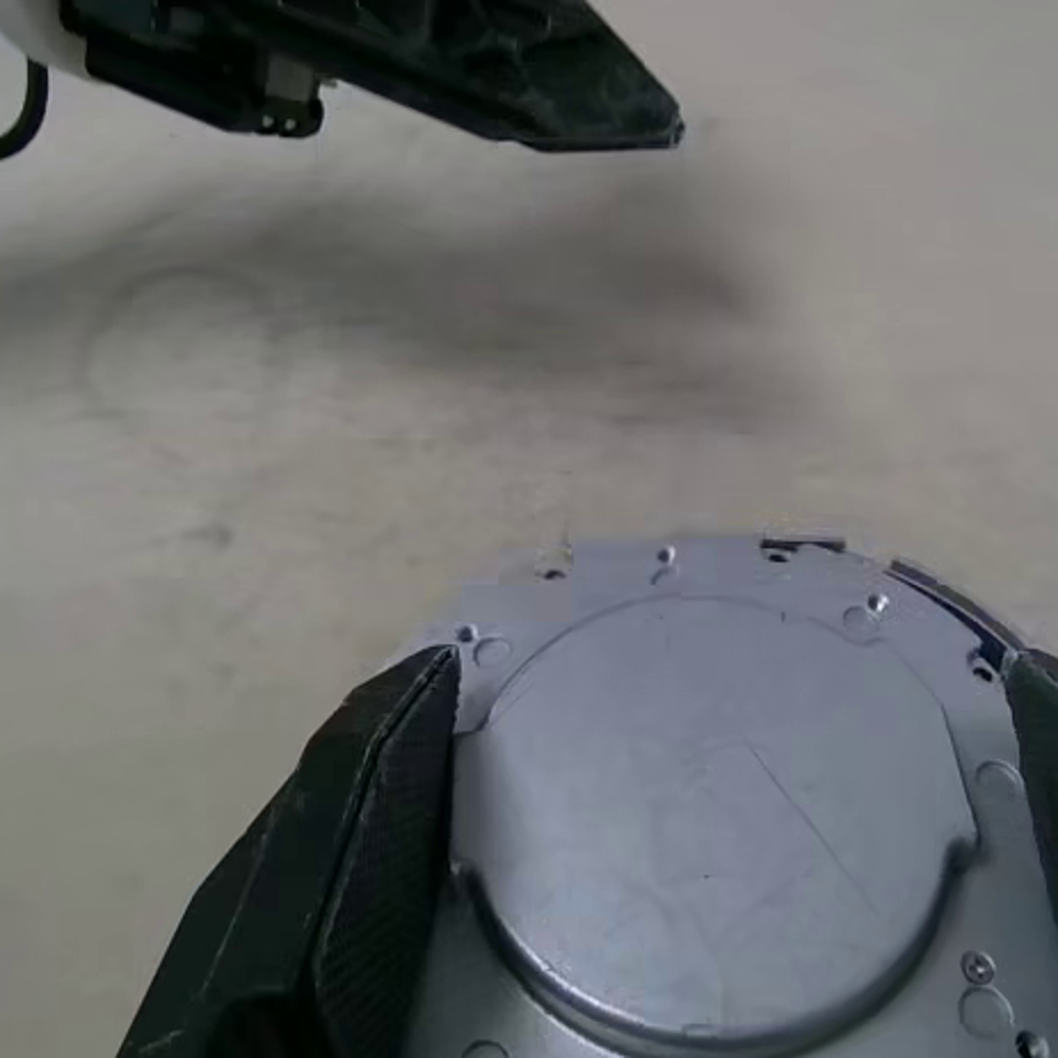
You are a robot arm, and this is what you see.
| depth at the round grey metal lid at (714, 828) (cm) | 9.1 |
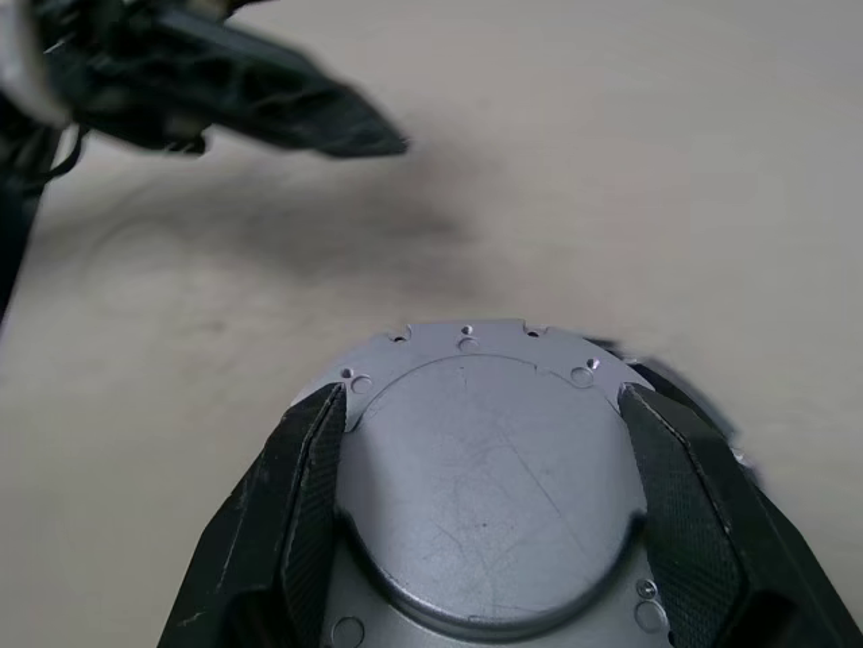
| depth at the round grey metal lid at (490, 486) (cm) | 9.0 |
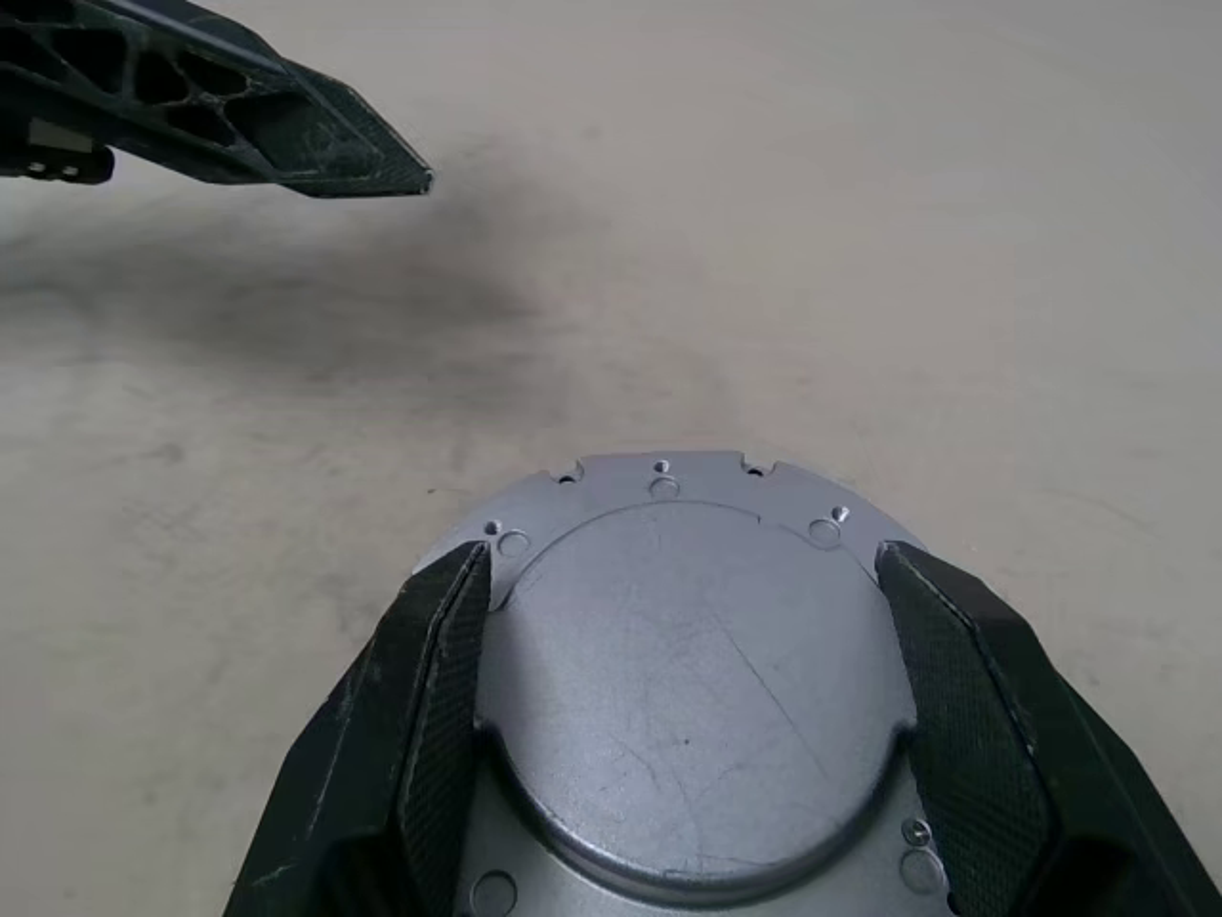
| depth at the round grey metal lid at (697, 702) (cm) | 9.1 |
